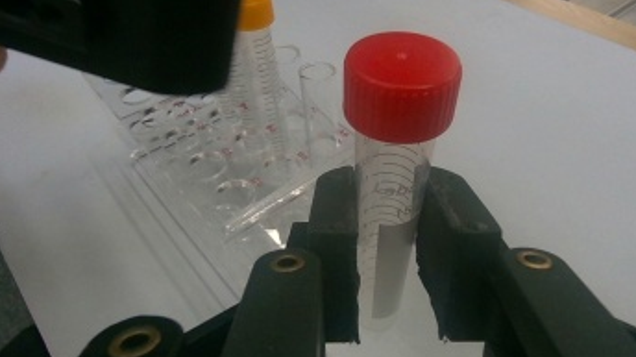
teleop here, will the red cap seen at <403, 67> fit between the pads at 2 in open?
yes
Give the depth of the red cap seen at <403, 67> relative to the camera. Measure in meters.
0.059 m
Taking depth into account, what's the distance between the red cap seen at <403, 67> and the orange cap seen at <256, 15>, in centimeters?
13.4 cm
